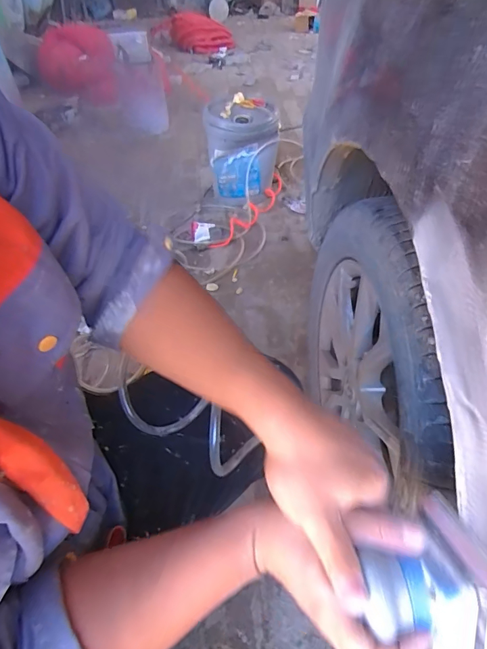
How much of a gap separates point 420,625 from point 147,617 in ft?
0.628

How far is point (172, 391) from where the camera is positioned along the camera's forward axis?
0.617m

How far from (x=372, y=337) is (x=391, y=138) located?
0.305 metres

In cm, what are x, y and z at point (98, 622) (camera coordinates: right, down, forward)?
(-10.5, 21.5, 29.6)

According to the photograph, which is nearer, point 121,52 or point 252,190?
point 252,190

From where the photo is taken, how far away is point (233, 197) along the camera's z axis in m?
1.708

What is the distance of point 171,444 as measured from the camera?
525mm

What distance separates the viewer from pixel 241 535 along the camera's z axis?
33.0 cm

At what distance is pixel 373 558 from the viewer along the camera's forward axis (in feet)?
0.963

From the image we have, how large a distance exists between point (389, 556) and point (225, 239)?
135.0 centimetres

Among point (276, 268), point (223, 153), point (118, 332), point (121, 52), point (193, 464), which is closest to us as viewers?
point (118, 332)

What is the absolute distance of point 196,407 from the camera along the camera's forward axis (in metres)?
0.544

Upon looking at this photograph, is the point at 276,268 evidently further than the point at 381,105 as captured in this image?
Yes

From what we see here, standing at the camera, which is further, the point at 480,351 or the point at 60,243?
the point at 60,243

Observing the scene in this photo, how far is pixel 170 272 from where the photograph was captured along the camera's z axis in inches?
15.36

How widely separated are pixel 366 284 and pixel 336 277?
134mm

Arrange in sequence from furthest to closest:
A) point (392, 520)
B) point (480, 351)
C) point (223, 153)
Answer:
1. point (223, 153)
2. point (392, 520)
3. point (480, 351)

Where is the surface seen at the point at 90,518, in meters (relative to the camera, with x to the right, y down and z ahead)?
(-0.155, 0.197, 0.416)

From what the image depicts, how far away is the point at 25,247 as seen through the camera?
10.09 inches

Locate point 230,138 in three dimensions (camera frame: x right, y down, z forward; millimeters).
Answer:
(-46, -689, 1520)

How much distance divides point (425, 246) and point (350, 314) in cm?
38.7

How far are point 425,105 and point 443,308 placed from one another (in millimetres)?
164

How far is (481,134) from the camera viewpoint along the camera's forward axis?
268 millimetres
